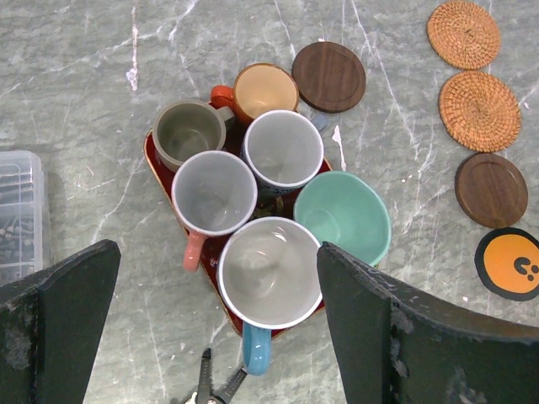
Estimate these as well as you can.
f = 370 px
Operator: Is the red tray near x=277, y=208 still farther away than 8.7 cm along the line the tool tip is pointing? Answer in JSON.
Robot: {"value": true}
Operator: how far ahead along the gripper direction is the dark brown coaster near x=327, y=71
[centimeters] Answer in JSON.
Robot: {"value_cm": 30.9}
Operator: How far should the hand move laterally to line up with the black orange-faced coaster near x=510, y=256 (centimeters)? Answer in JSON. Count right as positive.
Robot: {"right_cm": 32.4}
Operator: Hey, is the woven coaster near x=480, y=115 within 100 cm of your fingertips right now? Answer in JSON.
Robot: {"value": true}
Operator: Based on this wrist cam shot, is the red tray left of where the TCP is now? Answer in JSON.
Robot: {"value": false}
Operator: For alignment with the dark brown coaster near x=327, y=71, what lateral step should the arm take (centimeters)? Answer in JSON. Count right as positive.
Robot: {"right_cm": 11.6}
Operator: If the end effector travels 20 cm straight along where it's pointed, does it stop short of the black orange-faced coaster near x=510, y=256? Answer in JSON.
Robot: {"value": false}
